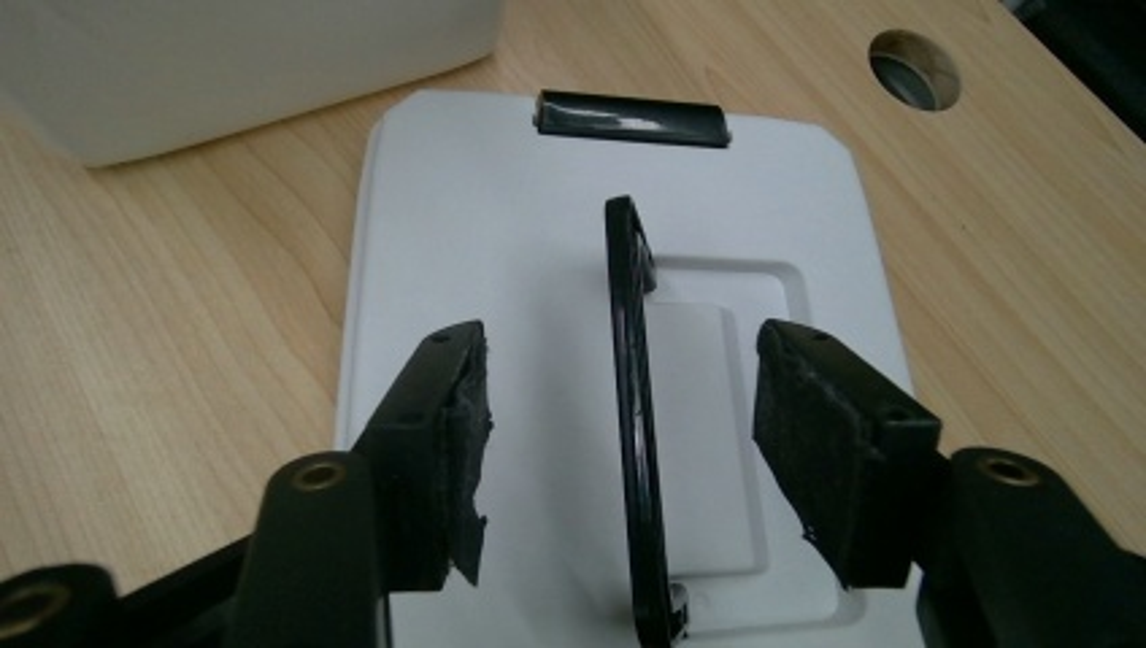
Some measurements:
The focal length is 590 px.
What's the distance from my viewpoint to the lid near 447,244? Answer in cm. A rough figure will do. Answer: 18 centimeters.
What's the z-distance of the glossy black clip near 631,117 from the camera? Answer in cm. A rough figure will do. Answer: 20 centimeters.
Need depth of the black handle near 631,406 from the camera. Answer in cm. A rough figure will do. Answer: 13 centimeters.
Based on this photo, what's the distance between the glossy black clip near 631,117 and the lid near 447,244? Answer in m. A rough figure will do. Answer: 0.08 meters.
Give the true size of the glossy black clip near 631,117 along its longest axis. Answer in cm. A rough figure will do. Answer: 7 centimeters.
